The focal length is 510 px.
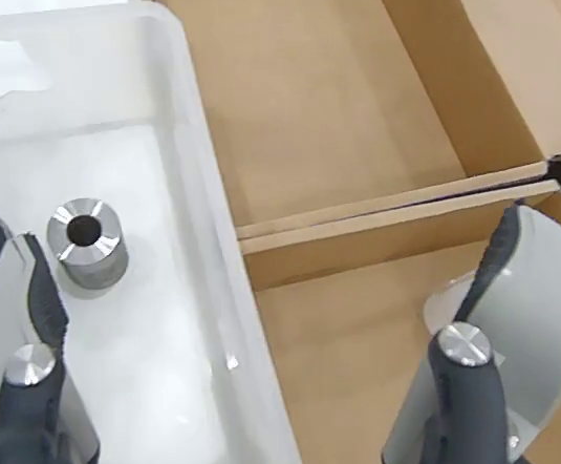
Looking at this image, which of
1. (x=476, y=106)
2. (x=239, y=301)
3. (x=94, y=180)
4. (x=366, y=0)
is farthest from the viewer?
(x=366, y=0)

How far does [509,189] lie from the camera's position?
29.8cm

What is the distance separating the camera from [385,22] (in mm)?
422

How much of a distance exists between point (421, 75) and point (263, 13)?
13.8 cm

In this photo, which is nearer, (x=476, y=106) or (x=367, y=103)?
(x=476, y=106)

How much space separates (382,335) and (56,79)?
25.4cm

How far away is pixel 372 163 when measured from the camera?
1.206 ft

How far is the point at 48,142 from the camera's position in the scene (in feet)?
1.085

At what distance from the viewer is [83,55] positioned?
280 mm

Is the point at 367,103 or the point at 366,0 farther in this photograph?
the point at 366,0

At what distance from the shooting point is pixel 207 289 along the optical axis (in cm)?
30.0

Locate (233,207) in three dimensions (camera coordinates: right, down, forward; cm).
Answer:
(-3.3, -1.6, 33.5)

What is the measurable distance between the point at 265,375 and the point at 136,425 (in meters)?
0.116

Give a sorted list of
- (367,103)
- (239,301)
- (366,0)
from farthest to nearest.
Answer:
(366,0)
(367,103)
(239,301)

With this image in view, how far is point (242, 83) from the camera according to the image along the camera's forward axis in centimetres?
37.4

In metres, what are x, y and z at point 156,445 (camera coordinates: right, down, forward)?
(-0.070, 0.119, 0.279)

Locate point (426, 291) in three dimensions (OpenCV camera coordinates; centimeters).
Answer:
(9.6, 4.0, 33.8)

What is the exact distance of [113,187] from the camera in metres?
0.328

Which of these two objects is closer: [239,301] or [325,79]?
[239,301]

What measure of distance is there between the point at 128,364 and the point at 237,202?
123 millimetres

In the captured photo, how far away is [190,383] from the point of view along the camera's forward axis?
0.962ft

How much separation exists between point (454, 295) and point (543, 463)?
0.411ft

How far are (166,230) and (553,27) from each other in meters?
0.395
